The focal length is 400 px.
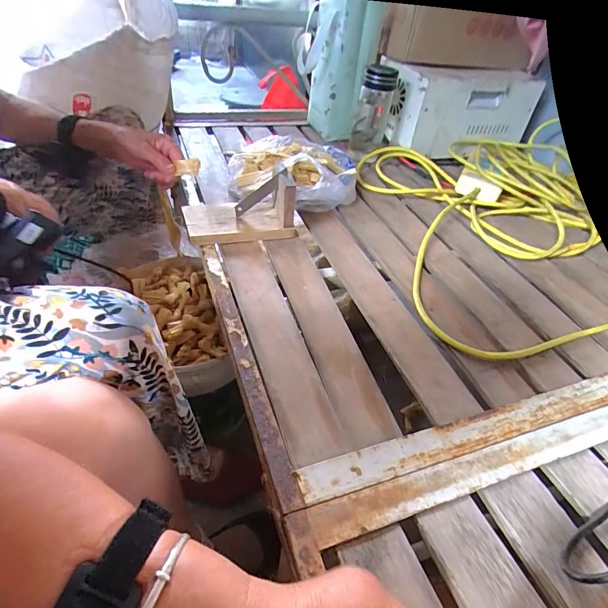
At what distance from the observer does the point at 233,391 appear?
0.67 metres

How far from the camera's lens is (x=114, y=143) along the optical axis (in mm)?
577

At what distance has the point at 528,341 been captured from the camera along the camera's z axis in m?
0.50

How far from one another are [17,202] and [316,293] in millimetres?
350

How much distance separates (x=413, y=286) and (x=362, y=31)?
1.950 feet

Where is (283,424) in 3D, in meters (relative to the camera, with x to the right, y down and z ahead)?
(-0.020, 0.119, 0.392)

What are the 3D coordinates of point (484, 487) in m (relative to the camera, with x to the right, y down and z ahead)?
(0.163, 0.166, 0.358)

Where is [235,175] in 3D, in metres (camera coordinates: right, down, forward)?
(-0.125, -0.235, 0.729)

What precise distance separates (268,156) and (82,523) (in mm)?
627

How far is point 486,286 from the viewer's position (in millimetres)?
583

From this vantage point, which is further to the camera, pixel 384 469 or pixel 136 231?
pixel 136 231

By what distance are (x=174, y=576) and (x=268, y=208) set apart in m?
0.52

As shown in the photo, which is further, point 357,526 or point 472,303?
point 472,303

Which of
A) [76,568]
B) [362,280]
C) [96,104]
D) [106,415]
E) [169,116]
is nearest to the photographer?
[76,568]

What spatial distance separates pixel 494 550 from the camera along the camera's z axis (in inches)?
12.55

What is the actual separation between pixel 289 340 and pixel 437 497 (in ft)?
0.72

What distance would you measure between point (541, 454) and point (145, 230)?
0.69 metres

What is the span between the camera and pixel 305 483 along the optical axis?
1.140 ft

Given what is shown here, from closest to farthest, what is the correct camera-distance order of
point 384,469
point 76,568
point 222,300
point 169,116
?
point 76,568 → point 384,469 → point 222,300 → point 169,116

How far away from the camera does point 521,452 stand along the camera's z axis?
0.39 m

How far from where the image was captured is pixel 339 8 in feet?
2.54

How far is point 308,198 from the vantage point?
26.14 inches

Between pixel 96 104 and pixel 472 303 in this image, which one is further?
pixel 96 104
